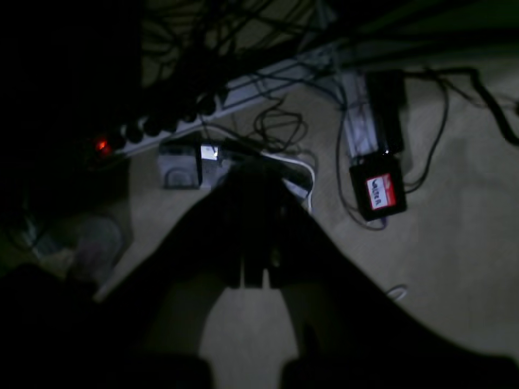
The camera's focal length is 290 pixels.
Q: Estimate how far from the lens the red light at (102,145) is.
1. 0.610 meters
2. 0.864 meters
3. 0.431 meters
A: 1.
Q: Checking: how far is the red label at (378,188) from my camera right now?
1. 0.630 meters
2. 0.415 meters
3. 0.180 meters
4. 0.273 meters
A: 1.
Q: Does the red label at (378,188) fit in 0.08 meters of space side to side?
1. No
2. Yes
A: 2.
